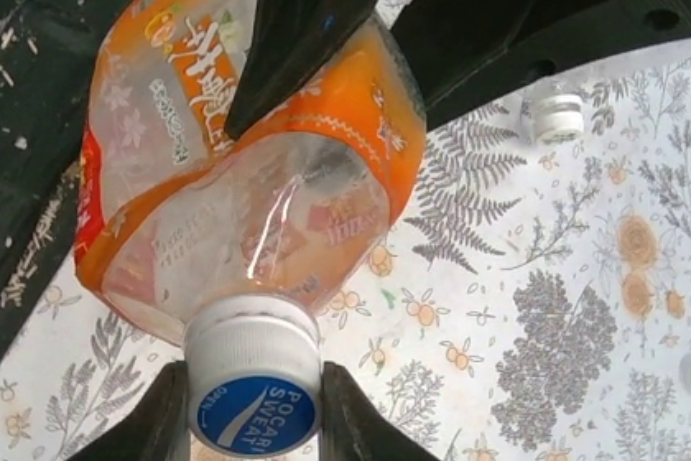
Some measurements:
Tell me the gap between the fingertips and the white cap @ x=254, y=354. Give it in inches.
0.8 in, roughly.
